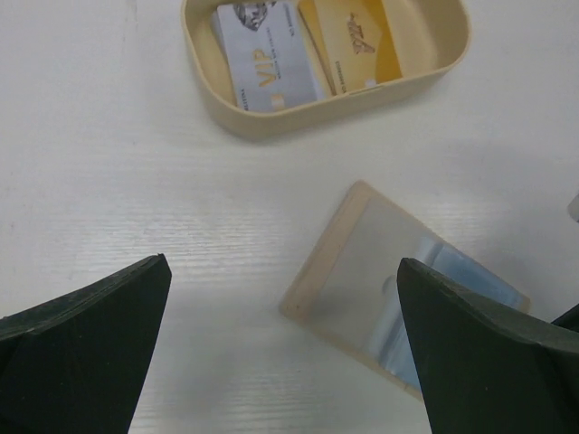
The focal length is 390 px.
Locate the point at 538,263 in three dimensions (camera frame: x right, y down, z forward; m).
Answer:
(0.190, 0.035, 0.292)

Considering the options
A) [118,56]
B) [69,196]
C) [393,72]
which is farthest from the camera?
[393,72]

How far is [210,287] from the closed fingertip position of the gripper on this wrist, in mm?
111

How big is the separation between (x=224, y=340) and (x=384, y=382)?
0.355ft

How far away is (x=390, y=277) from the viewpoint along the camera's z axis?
269 millimetres

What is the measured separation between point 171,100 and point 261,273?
0.13m

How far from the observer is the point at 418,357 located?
122mm

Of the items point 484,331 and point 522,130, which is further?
point 522,130

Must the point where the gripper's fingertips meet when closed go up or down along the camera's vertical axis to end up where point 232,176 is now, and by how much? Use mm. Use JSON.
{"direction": "up", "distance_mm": 45}

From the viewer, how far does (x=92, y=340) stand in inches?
3.74

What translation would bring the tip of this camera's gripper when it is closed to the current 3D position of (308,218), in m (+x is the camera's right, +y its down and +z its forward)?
(0.015, -0.017, 0.116)

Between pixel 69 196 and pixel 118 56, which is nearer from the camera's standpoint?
pixel 69 196

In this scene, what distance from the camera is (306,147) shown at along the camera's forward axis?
0.27 m

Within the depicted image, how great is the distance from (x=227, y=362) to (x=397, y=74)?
230 mm

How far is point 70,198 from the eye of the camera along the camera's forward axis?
240 mm

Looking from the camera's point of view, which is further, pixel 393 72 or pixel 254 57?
pixel 393 72

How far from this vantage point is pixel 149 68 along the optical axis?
0.864 feet

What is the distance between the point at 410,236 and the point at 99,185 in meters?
0.21

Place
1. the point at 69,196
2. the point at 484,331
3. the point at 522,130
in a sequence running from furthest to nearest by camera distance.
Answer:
1. the point at 522,130
2. the point at 69,196
3. the point at 484,331

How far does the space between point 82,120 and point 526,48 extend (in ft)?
1.15

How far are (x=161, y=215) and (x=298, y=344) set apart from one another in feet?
0.39

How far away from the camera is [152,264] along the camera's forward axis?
0.437ft

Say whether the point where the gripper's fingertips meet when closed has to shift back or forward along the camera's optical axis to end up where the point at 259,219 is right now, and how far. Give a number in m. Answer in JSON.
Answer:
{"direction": "forward", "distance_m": 0.110}

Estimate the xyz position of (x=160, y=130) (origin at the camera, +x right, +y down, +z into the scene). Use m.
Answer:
(-0.084, -0.056, 0.257)

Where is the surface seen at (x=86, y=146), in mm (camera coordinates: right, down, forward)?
(-127, -44, 247)

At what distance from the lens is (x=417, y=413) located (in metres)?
0.26

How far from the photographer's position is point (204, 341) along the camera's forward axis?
24.0cm
